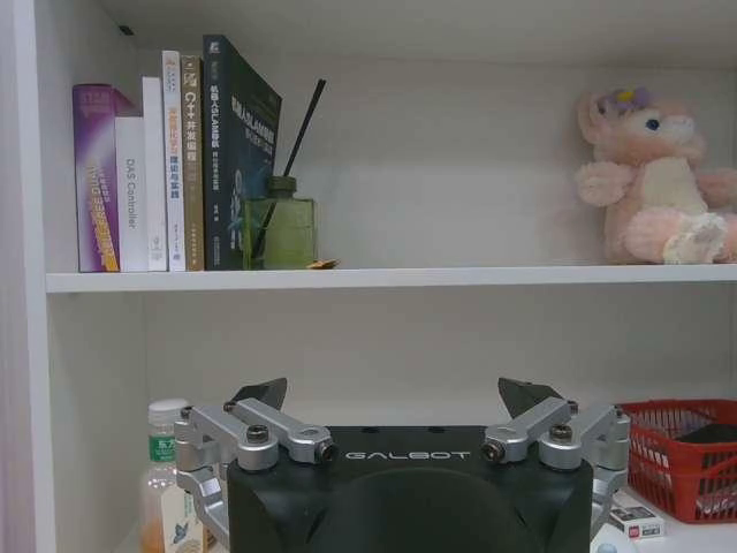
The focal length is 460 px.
The spot at (x=546, y=74) lies at roughly 0.717 m from the camera.
The camera is separated from the spot at (x=440, y=297) by 0.716 m.
The spot at (x=652, y=278) lies at roughly 0.491 m from the camera.
The distance separating the spot at (x=124, y=485) and the spot at (x=440, y=297) is roughly 0.512 m.
The front-to-back separation from the spot at (x=124, y=485) back to the spot at (x=396, y=395) is 0.126 m.
Looking through the camera, the spot at (x=720, y=171) is about 0.653 m away.
